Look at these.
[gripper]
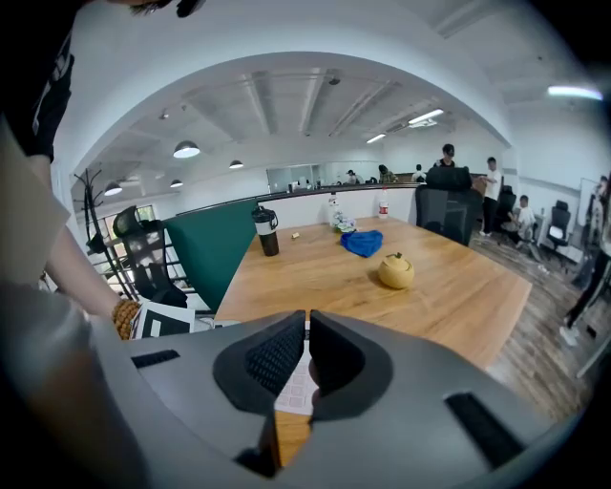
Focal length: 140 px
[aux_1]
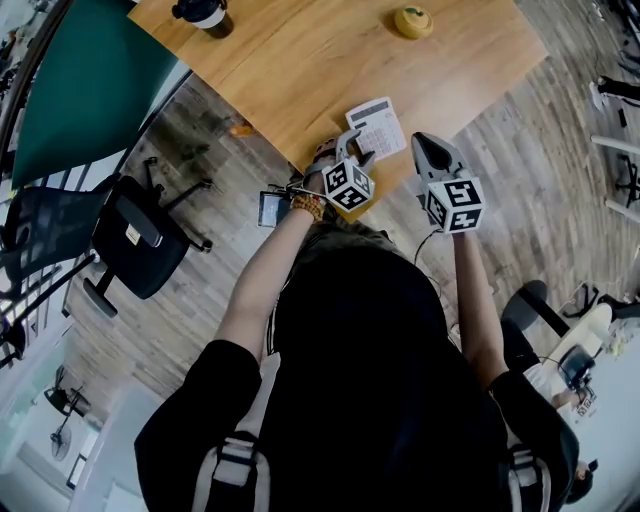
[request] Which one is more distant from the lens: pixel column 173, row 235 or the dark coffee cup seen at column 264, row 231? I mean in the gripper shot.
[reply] pixel column 173, row 235
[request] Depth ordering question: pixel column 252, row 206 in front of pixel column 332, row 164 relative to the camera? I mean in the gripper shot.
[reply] Yes
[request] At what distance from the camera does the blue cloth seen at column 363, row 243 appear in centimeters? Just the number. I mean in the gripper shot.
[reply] 59.2
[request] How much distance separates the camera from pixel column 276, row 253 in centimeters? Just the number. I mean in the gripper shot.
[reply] 61.9
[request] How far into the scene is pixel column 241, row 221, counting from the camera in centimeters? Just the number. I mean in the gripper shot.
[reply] 94.2
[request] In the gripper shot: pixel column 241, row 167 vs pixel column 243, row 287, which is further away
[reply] pixel column 241, row 167
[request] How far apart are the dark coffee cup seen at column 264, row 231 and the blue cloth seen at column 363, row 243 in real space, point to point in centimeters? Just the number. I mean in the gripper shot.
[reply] 40.9
